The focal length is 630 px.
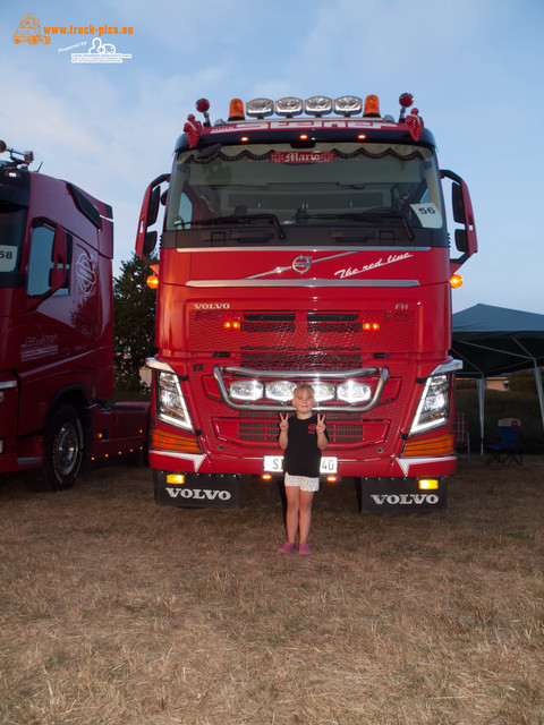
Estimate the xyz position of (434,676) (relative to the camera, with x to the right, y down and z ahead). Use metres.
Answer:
(0.71, 1.38, 2.79)

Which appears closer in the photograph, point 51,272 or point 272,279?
point 272,279

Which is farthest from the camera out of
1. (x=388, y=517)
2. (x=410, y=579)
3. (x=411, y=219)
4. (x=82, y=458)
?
(x=82, y=458)

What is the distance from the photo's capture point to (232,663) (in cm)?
294

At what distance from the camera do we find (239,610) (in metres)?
3.65

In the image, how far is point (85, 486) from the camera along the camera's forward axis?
8.08 m

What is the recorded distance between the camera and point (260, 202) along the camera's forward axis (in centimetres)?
543

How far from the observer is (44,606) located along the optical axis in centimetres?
364

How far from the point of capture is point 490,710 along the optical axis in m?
2.52

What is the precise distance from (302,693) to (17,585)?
2.18 meters

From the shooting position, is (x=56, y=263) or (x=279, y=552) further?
(x=56, y=263)

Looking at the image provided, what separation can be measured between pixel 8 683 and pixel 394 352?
3348 mm

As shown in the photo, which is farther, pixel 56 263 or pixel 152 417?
pixel 56 263

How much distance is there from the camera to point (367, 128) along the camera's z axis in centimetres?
545

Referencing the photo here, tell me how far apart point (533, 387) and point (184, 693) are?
1156 inches

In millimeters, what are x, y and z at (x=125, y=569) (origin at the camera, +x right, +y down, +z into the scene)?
(-1030, 1452, 4453)

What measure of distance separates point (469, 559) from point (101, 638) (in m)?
2.85

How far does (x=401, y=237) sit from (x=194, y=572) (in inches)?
116

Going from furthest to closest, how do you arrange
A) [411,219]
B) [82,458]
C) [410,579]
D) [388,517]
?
[82,458] → [388,517] → [411,219] → [410,579]

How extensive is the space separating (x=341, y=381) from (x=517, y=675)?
98.0 inches

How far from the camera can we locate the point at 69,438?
766 centimetres

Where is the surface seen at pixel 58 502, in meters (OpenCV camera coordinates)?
(-2.33, 1.53, 6.91)

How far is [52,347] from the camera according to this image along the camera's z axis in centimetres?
695
